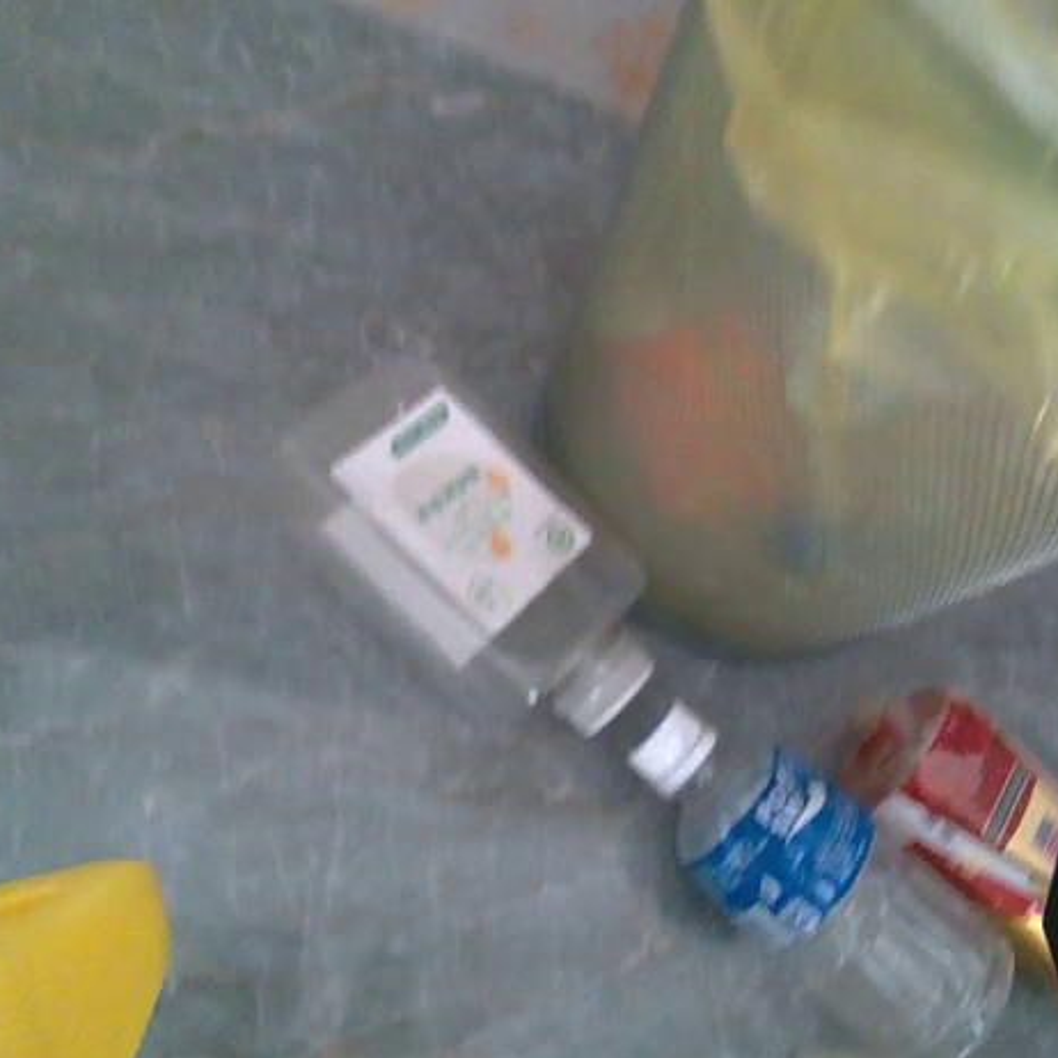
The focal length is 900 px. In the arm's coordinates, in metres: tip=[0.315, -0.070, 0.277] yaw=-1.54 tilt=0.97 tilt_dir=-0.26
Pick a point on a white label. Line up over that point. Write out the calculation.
White label: pixel (482, 527)
Where the gripper would land: (332, 967)
Offset right in the image: about 0.033 m
Offset up in the image: about 0.152 m
Image right, in the arm's axes = (cos(yaw), sin(yaw)) = (cos(-1.54), sin(-1.54)) = (0.031, -1.000)
Image up, in the arm's axes = (-sin(yaw), cos(yaw)) = (1.000, 0.031)
Move = offset right * image right + offset up * image up = 0.033 * (0.031, -1.000) + 0.152 * (1.000, 0.031) = (0.153, -0.028) m
Goal = tip + move = (0.315, -0.070) + (0.153, -0.028) = (0.468, -0.098) m
Length of the move = sqrt(0.153^2 + (-0.028)^2) = 0.156 m
Already lined up (within 0.02 m)? 0.156 >= 0.02, so no
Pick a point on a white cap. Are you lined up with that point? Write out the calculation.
White cap: pixel (672, 756)
Where the gripper would land: (332, 967)
Offset right in the image: about 0.113 m
Offset up in the image: about 0.073 m
Image right, in the arm's axes = (cos(yaw), sin(yaw)) = (cos(-1.54), sin(-1.54)) = (0.031, -1.000)
Image up, in the arm's axes = (-sin(yaw), cos(yaw)) = (1.000, 0.031)
Move = offset right * image right + offset up * image up = 0.113 * (0.031, -1.000) + 0.073 * (1.000, 0.031) = (0.077, -0.111) m
Goal = tip + move = (0.315, -0.070) + (0.077, -0.111) = (0.392, -0.181) m
Length of the move = sqrt(0.077^2 + (-0.111)^2) = 0.135 m
Lined up (within 0.02 m)? 0.135 >= 0.02, so no
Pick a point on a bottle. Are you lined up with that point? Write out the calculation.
Bottle: pixel (894, 956)
Where the gripper would land: (332, 967)
Offset right in the image: about 0.197 m
Offset up in the image: about 0.003 m
Image right, in the arm's axes = (cos(yaw), sin(yaw)) = (cos(-1.54), sin(-1.54)) = (0.031, -1.000)
Image up, in the arm's axes = (-sin(yaw), cos(yaw)) = (1.000, 0.031)
Move = offset right * image right + offset up * image up = 0.197 * (0.031, -1.000) + 0.003 * (1.000, 0.031) = (0.009, -0.197) m
Goal = tip + move = (0.315, -0.070) + (0.009, -0.197) = (0.324, -0.267) m
Length of the move = sqrt(0.009^2 + (-0.197)^2) = 0.197 m
Lined up (within 0.02 m)? 0.197 >= 0.02, so no
